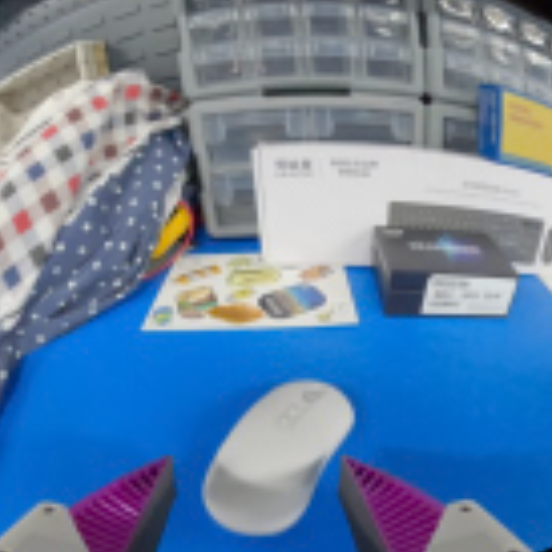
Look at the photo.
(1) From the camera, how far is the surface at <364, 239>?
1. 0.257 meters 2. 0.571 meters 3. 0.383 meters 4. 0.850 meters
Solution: 3.
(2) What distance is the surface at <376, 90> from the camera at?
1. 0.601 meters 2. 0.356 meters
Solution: 2.
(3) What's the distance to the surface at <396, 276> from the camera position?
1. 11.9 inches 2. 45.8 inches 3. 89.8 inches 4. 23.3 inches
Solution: 1.
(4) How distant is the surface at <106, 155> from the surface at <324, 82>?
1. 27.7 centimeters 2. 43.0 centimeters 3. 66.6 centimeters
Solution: 1.
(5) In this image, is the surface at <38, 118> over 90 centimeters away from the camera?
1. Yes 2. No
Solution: 2.
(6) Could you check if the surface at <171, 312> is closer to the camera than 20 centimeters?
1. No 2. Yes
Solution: 1.
